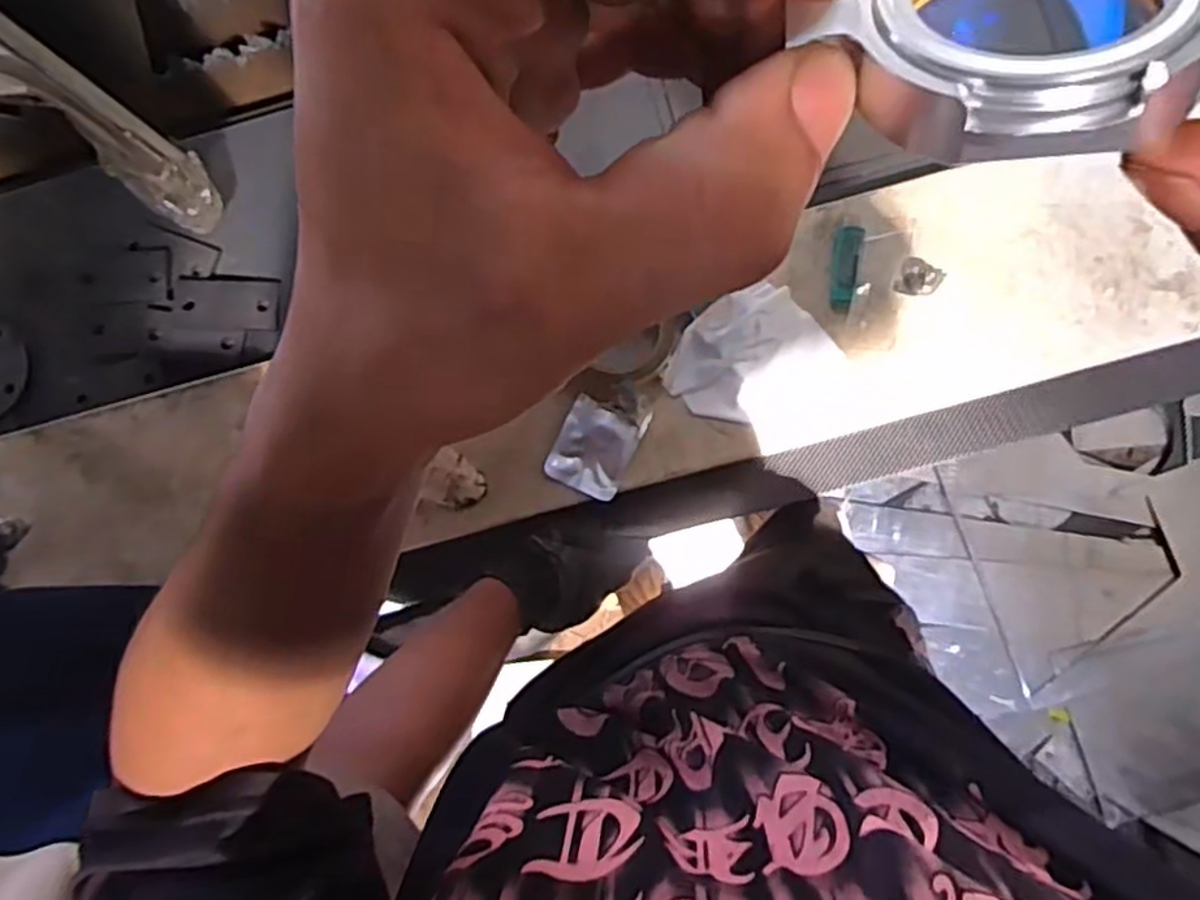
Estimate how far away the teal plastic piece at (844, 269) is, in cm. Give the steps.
Edges: (851, 224), (836, 313)
True size ≈ 8.2 cm
Size in the image = √((851 − 836)² + (313 − 224)²) = 90 px
Focal length ≈ 820 px
Depth = focal length × true size ÷ size in the image = 820 × 8.2 ÷ 90 = 74.7 cm
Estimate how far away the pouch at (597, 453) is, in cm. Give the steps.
Edges: (631, 392), (581, 494)
True size ≈ 10.4 cm
Size in the image = √((631 − 581)² + (494 − 392)²) = 114 px
Depth = focal length × true size ÷ size in the image = 820 × 10.4 ÷ 114 = 74.8 cm
